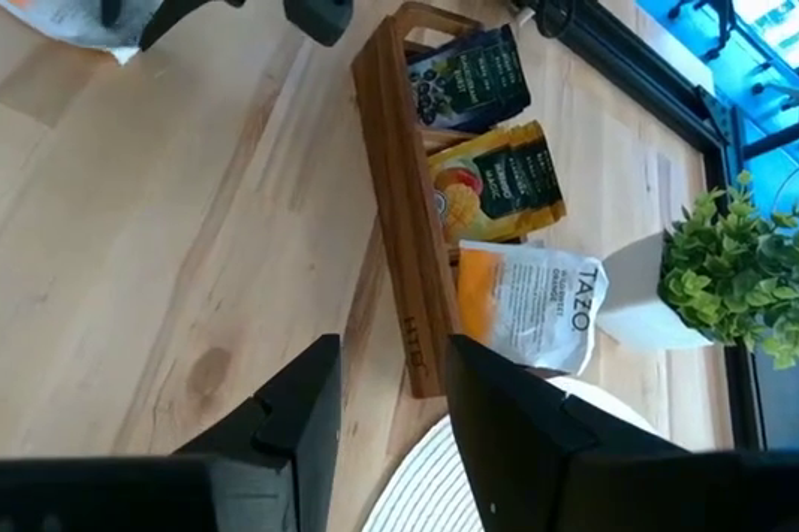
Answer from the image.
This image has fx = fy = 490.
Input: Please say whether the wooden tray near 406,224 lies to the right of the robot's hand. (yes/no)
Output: yes
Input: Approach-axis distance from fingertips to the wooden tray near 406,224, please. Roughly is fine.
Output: approximately 194 millimetres
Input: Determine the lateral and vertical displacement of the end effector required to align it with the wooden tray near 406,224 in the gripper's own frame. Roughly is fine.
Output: right 20 millimetres / down 23 millimetres
